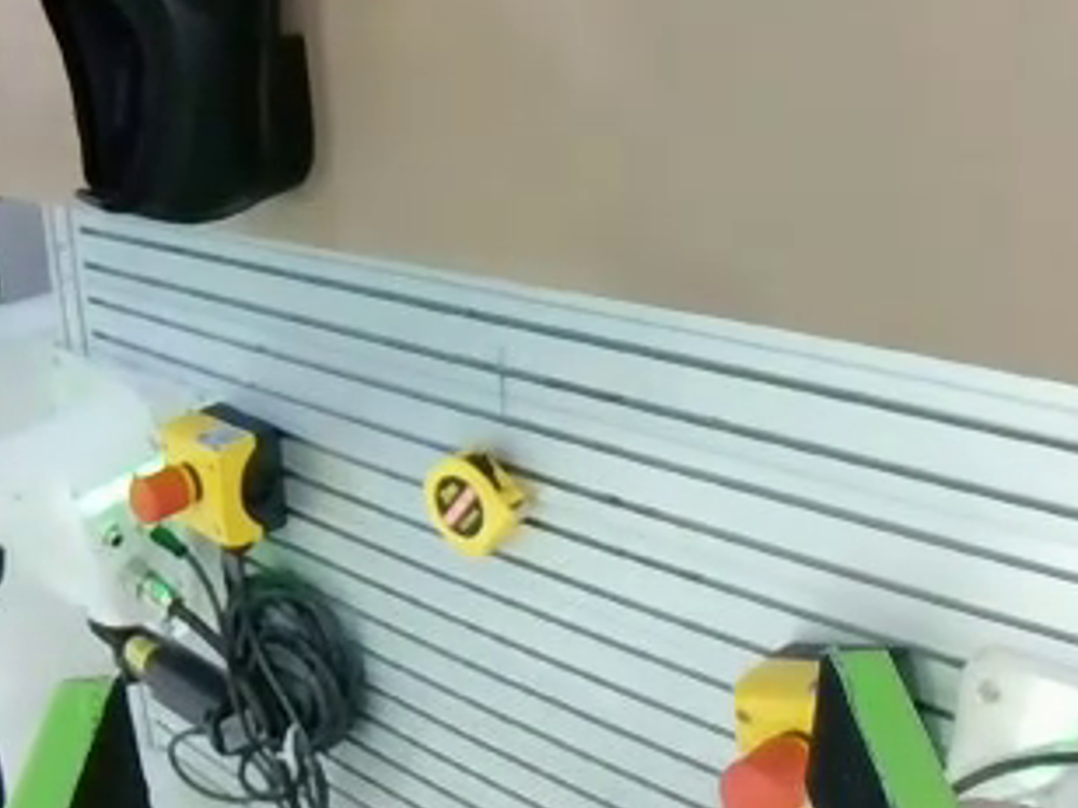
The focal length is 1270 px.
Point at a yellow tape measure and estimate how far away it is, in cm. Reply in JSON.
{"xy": [474, 498], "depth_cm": 73.9}
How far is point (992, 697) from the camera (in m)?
0.537
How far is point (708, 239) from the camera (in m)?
0.437
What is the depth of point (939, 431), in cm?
53.7
